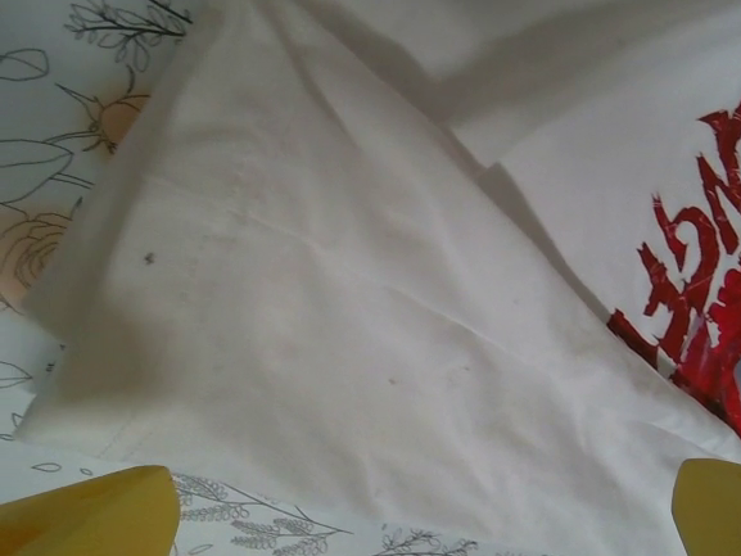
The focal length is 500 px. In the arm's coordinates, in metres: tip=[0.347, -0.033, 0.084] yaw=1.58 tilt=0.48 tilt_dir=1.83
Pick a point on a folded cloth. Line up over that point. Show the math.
Folded cloth: at (335, 316)
Where the gripper would land: (325, 357)
Error right in the image ≈ 0.004 m
Error up in the image ≈ 0.011 m
Image right, in the arm's axes = (cos(yaw), sin(yaw)) = (cos(1.58), sin(1.58)) = (-0.009, 1.000)
Image up, in the arm's axes = (-sin(yaw), cos(yaw)) = (-1.000, -0.009)
Move = error right × image right + error up × image up = 0.004 × (-0.009, 1.000) + 0.011 × (-1.000, -0.009) = (-0.011, 0.004) m
Goal = tip + move = (0.347, -0.033) + (-0.011, 0.004) = (0.336, -0.029) m
Distance to move = √((-0.011)² + 0.004²) = 0.012 m
Lined up already (within 0.02 m)? 0.012 < 0.02, so yes
